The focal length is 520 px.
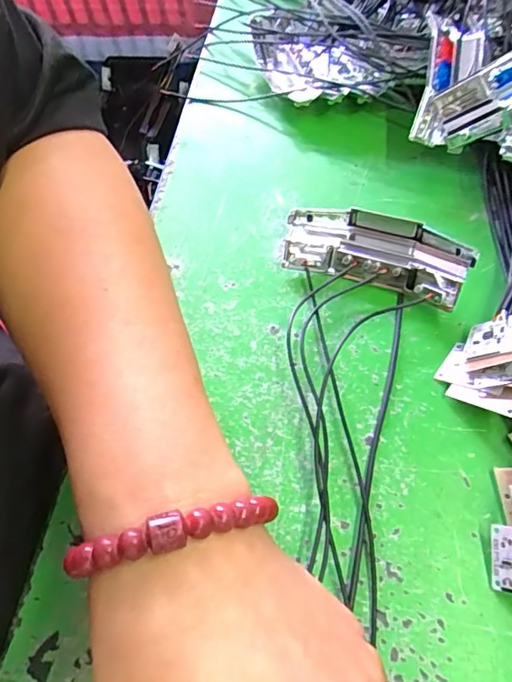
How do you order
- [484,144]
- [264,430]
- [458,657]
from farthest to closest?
[484,144] > [264,430] > [458,657]

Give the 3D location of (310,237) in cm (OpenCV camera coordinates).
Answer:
(3.1, -5.8, 29.0)

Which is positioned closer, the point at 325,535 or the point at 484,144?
the point at 325,535

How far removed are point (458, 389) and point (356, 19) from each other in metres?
0.28

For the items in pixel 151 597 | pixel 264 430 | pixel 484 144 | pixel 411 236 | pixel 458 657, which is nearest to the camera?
pixel 151 597

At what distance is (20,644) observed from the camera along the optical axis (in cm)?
20.9

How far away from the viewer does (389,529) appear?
222 mm

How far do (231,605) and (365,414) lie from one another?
0.13 m

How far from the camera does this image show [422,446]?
24.0 centimetres

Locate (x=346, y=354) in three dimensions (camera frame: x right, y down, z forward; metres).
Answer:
(0.047, 0.007, 0.269)

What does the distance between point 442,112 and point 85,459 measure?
0.916ft

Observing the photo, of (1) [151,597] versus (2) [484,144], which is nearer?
(1) [151,597]

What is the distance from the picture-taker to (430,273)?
0.27 metres

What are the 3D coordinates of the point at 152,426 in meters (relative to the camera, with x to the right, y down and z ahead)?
(-0.032, 0.026, 0.157)

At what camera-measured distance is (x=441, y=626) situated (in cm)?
20.3

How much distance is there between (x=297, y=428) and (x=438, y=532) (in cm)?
7.6

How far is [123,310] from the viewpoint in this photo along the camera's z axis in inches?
7.19

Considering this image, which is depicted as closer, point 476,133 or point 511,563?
point 511,563

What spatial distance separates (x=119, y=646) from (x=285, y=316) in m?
0.18

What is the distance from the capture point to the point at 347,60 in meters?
0.36

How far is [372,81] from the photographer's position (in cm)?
34.6

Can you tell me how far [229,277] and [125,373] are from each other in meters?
0.14

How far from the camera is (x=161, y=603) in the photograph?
13.3 centimetres
